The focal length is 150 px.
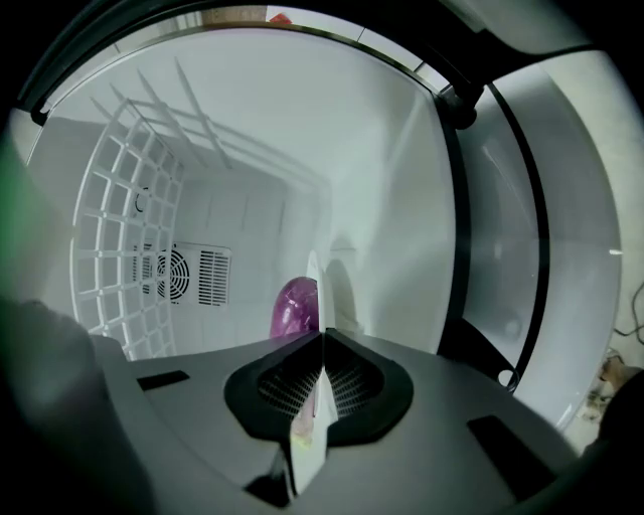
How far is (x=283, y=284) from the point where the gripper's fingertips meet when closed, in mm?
143

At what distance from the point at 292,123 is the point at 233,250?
188mm

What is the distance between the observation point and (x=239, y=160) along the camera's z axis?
0.17 metres

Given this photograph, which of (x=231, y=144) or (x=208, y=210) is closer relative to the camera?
(x=231, y=144)

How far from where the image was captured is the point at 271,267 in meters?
0.23

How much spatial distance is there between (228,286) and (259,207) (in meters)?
0.13

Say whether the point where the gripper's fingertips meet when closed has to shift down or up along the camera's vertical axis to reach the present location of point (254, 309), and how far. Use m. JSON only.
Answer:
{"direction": "down", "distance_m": 0.033}

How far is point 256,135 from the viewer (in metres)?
0.12

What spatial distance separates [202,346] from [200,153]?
296mm

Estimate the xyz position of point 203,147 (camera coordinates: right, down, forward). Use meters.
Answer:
(-0.148, -0.132, 0.132)

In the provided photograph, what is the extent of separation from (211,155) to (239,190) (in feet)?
0.22

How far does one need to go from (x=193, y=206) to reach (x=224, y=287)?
0.14 meters

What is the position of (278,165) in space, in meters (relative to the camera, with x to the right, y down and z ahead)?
(-0.062, -0.120, 0.180)

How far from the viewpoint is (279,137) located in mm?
131

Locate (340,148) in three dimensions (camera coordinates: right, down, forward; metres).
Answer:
(0.017, -0.115, 0.142)

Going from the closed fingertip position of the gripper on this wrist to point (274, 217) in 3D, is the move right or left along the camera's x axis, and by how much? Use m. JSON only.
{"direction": "left", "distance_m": 0.073}

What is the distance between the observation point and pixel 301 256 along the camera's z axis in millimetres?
240

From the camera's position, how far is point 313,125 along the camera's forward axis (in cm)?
11.4

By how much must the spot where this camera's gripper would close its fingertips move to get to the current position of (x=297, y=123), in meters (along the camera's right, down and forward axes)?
(-0.018, -0.174, 0.005)

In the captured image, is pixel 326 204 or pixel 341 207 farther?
pixel 326 204

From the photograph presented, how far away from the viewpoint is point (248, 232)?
8.58 inches

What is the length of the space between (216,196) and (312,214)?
0.511 feet

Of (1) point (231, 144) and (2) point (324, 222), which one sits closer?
(1) point (231, 144)

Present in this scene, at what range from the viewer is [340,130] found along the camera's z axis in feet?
0.38

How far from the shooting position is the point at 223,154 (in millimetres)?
151
